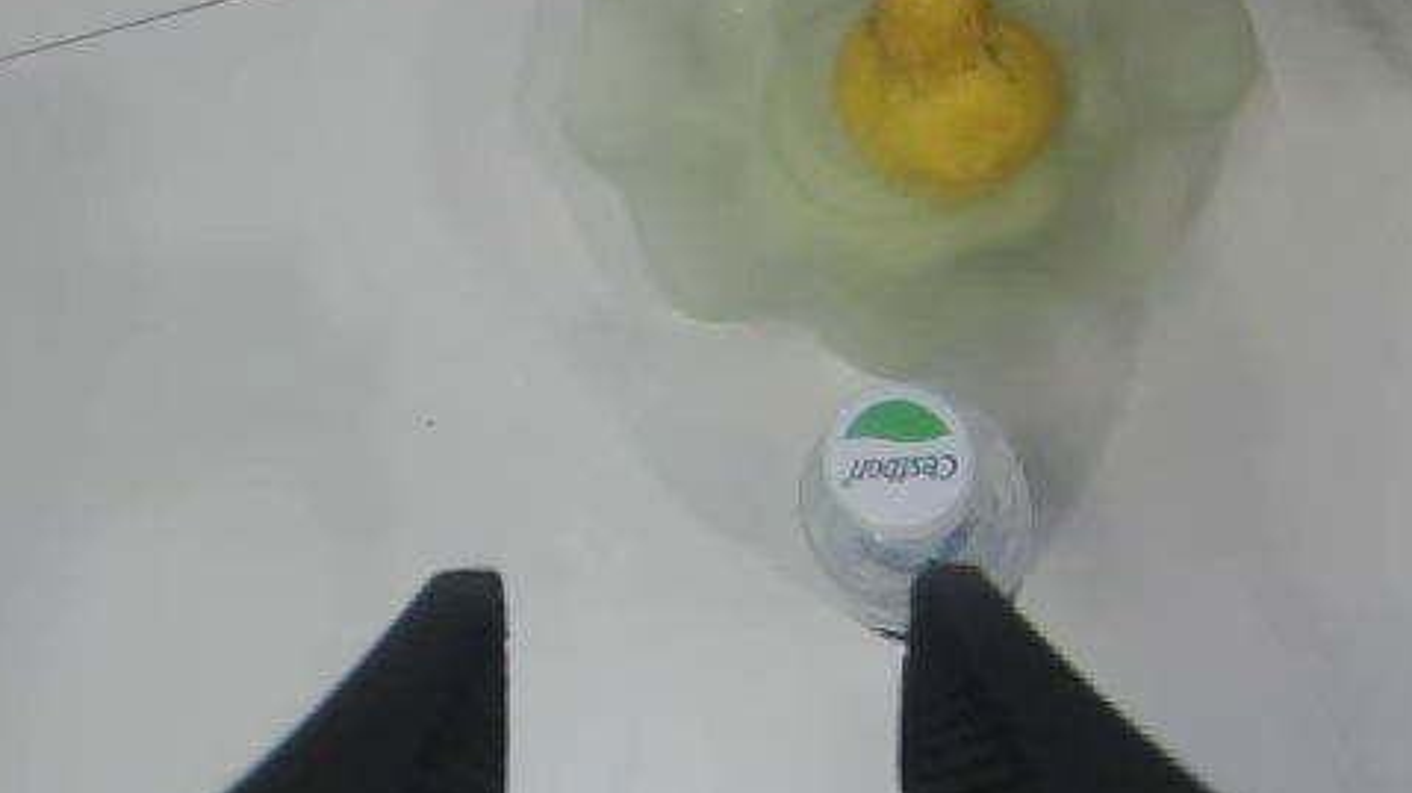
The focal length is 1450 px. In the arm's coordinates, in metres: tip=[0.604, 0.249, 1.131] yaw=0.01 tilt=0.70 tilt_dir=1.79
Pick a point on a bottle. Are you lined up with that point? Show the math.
Bottle: pixel (909, 487)
Spot straight below the gripper: (876, 743)
Error right in the picture ≈ 0.015 m
Error up in the picture ≈ 0.048 m
Picture right, in the arm's axes = (cos(yaw), sin(yaw)) = (cos(0.01), sin(0.01)) = (1.000, 0.010)
Picture up, in the arm's axes = (-sin(yaw), cos(yaw)) = (-0.010, 1.000)
Move = error right × picture right + error up × picture up = 0.015 × (1.000, 0.010) + 0.048 × (-0.010, 1.000) = (0.015, 0.048) m
Goal = tip + move = (0.604, 0.249) + (0.015, 0.048) = (0.619, 0.297) m
Distance to move = √(0.015² + 0.048²) = 0.050 m
Lined up (within 0.02 m)? 0.050 ≥ 0.02, so no
